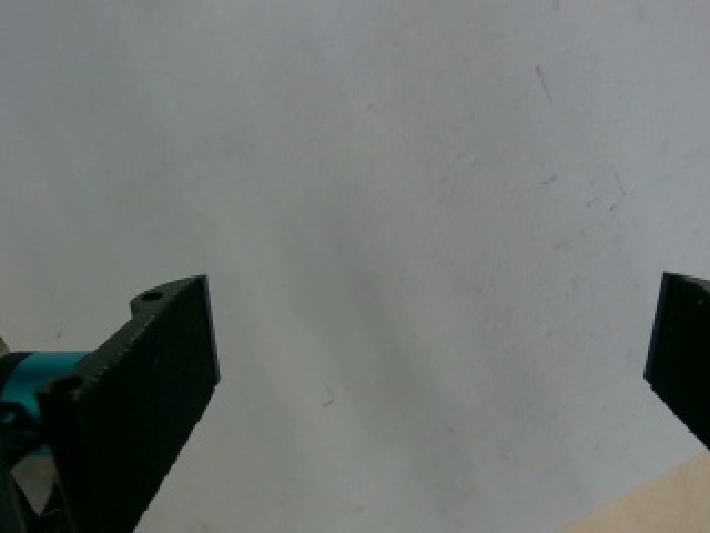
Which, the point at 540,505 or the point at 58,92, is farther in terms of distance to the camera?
the point at 540,505

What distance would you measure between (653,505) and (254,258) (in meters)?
0.22

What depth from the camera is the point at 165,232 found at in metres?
0.19

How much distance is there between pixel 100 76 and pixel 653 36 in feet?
0.72

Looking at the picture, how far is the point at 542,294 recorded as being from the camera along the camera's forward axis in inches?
7.81

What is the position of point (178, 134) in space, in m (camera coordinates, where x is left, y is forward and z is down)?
(0.067, 0.188, -0.051)

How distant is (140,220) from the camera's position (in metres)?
0.19

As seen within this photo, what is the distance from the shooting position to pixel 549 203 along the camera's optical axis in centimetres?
19.5

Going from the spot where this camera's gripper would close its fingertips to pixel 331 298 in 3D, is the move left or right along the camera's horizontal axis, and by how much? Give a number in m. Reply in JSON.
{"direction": "left", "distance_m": 0.024}

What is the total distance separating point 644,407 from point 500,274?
8.9 cm

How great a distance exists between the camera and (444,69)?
7.45 inches

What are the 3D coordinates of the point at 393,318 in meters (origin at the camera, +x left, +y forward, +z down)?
(-0.016, 0.197, 0.021)

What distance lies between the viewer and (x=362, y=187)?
192 mm

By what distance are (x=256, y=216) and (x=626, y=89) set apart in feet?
0.52

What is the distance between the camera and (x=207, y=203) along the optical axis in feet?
0.62

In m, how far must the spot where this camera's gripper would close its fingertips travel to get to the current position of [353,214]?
0.09

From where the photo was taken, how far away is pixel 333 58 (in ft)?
0.61

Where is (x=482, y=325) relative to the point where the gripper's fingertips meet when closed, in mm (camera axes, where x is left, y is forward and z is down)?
(-39, 87, 18)

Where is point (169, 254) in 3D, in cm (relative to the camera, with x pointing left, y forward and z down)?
(7.2, 19.1, -0.5)

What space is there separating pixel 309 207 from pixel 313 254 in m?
0.02

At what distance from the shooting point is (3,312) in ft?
0.63

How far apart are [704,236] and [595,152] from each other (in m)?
0.06

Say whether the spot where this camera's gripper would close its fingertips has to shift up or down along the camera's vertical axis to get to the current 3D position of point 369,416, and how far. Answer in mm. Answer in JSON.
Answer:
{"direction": "down", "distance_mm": 56}
